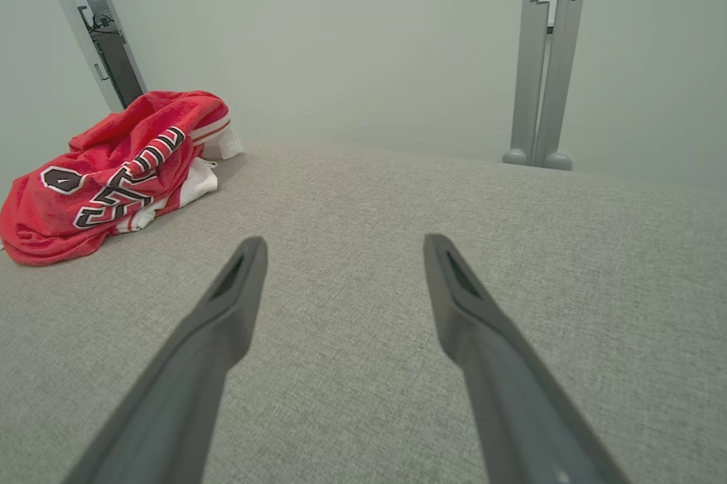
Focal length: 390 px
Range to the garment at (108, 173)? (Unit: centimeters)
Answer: Somewhere near 34.3 cm.
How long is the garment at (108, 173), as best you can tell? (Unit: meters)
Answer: It's 0.251 m long.
